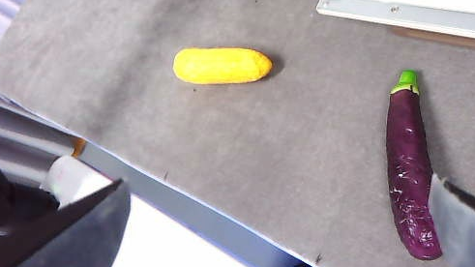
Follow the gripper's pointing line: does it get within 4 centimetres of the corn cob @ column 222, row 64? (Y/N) N
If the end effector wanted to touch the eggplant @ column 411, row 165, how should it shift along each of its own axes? Move 10.1 centimetres to the right, 10.1 centimetres down and 20.6 centimetres forward.
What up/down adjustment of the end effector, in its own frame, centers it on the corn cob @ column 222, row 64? The TCP, moving up or down in the end effector's frame to center on the corn cob @ column 222, row 64, needs to go 6.2 centimetres down.
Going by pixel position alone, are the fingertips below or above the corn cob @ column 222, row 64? The fingertips appear below the corn cob @ column 222, row 64 in the image.
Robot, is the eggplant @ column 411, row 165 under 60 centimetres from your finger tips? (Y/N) Y
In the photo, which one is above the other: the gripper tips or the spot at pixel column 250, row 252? In the photo, the gripper tips are above the spot at pixel column 250, row 252.
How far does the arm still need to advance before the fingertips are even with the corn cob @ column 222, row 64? Still 36.9 centimetres.
